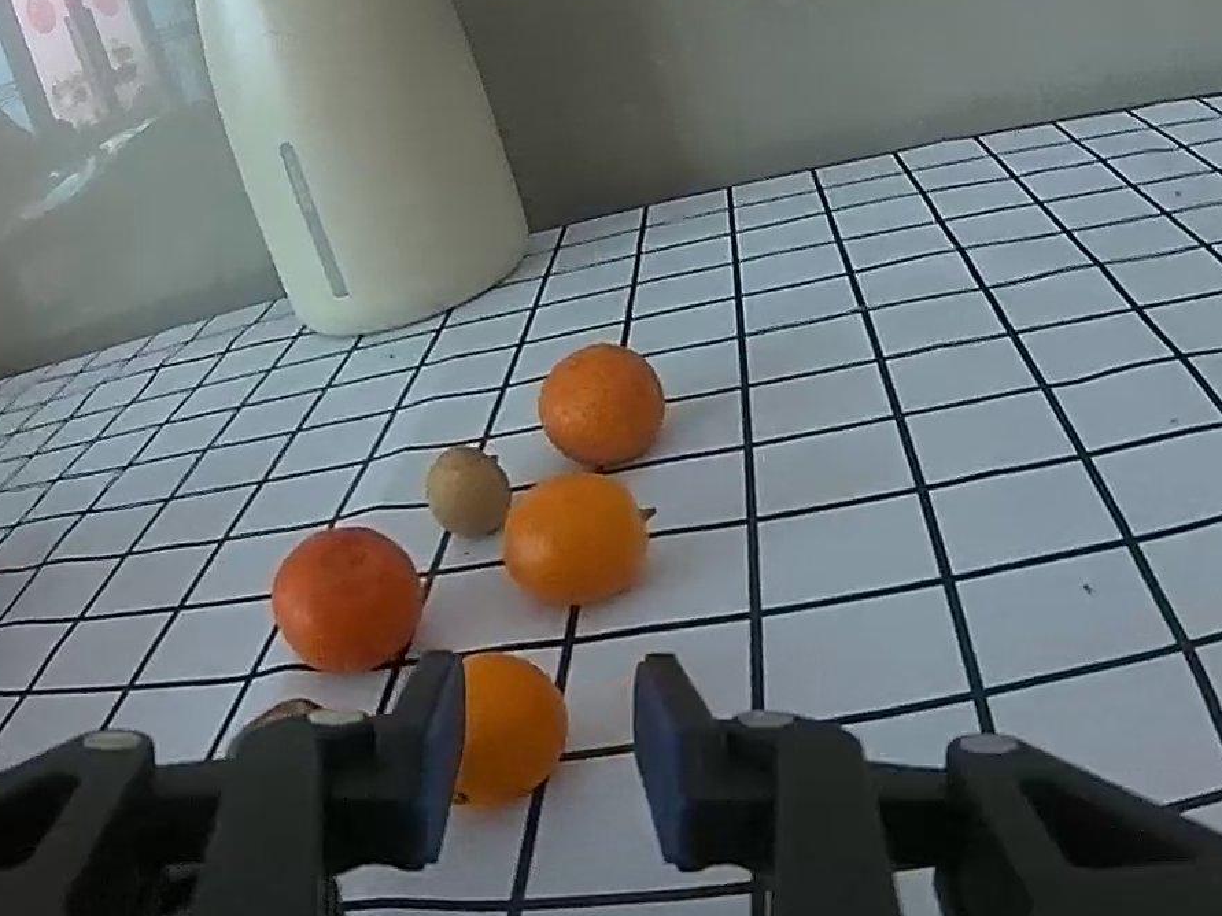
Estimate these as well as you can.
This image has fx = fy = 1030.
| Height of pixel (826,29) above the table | 7.0 cm. |
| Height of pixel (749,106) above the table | 3.6 cm. |
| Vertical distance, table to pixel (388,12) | 14.8 cm. |
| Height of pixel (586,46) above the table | 9.2 cm. |
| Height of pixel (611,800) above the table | 0.0 cm. |
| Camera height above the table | 15.9 cm. |
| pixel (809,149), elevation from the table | 0.0 cm. |
